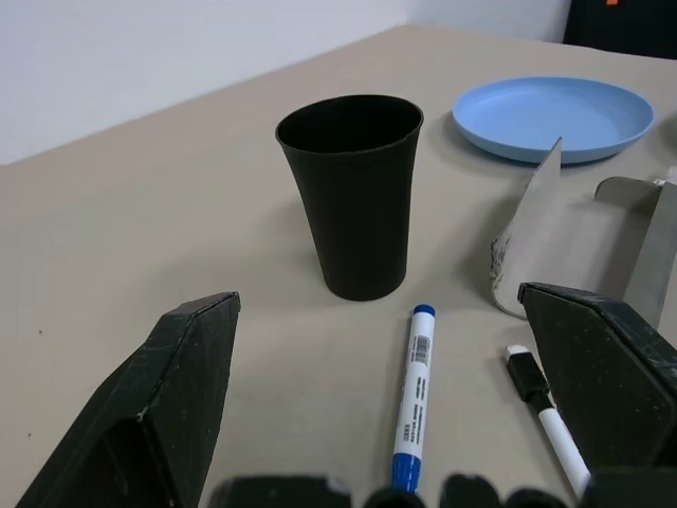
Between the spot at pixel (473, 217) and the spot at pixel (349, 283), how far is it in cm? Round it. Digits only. 12
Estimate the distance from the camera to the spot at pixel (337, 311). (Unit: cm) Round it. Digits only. 26
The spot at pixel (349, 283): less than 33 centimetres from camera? yes
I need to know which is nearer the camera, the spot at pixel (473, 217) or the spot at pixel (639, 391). spot at pixel (639, 391)
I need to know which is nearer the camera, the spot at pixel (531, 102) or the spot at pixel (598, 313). spot at pixel (598, 313)
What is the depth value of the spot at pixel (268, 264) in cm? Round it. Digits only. 30
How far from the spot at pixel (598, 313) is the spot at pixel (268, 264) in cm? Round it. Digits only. 24
